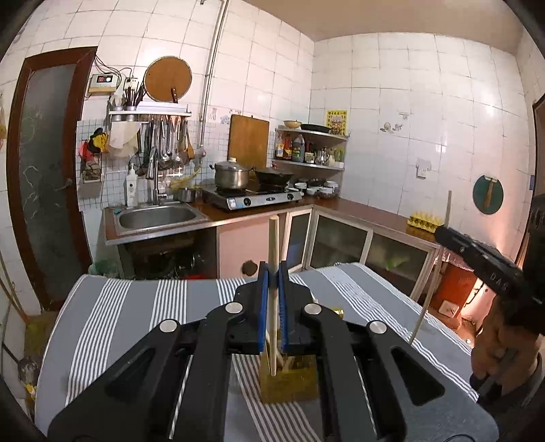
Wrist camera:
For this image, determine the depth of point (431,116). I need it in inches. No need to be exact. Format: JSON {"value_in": 52}
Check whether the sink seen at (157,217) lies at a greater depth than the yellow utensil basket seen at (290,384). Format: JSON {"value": true}
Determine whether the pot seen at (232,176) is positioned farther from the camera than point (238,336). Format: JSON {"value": true}
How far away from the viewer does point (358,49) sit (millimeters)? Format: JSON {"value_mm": 1618}
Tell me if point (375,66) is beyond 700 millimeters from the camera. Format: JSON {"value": true}
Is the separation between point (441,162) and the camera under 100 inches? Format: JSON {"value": true}
